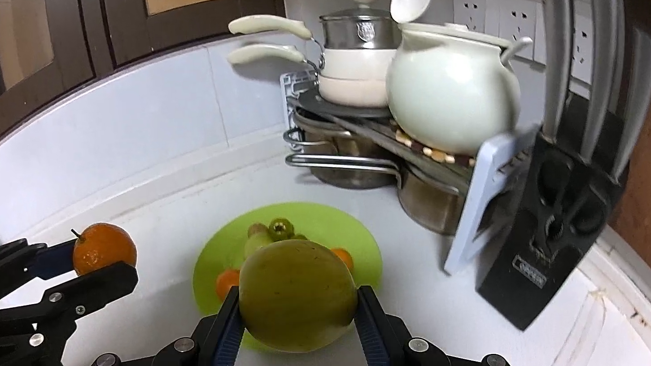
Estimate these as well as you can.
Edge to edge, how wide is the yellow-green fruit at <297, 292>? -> 4.5 cm
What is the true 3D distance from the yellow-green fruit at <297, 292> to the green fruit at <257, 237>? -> 21.4 cm
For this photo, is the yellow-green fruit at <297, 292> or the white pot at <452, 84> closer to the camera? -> The yellow-green fruit
